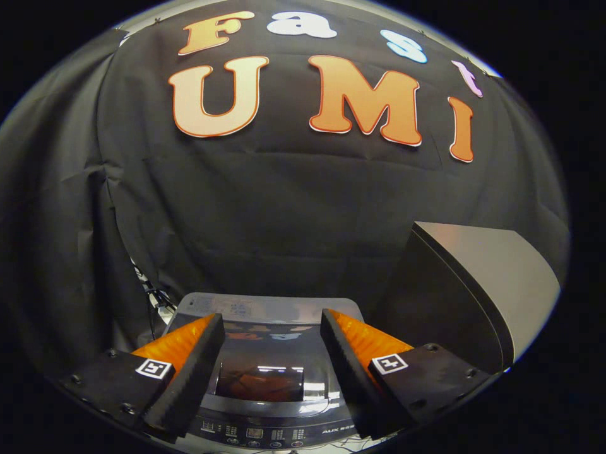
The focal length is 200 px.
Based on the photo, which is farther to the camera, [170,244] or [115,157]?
[170,244]

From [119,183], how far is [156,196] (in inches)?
6.12

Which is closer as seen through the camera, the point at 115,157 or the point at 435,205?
the point at 115,157

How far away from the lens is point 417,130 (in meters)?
0.508

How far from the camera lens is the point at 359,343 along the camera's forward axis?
9.4 centimetres

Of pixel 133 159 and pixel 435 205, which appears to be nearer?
pixel 133 159

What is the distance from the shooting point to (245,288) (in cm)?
74.8

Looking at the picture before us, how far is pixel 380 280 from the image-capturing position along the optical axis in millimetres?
754

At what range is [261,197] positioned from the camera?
0.597 m

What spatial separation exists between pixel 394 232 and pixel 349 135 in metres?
0.397

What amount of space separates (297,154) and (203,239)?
0.455 meters

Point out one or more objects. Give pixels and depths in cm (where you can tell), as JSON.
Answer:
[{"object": "washing machine", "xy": [266, 312]}, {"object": "control strip", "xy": [266, 434]}, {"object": "large grey panel", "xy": [483, 277]}, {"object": "booth wall", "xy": [266, 208], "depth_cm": 61.2}]

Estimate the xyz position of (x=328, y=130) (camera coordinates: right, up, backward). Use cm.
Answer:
(8.3, 31.2, -51.2)

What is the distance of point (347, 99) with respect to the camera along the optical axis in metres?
0.467

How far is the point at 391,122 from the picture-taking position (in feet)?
1.643

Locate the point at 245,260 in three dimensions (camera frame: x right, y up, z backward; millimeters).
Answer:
(-202, -135, -689)

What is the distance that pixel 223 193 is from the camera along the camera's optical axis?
0.584m

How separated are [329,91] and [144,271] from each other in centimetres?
94.8
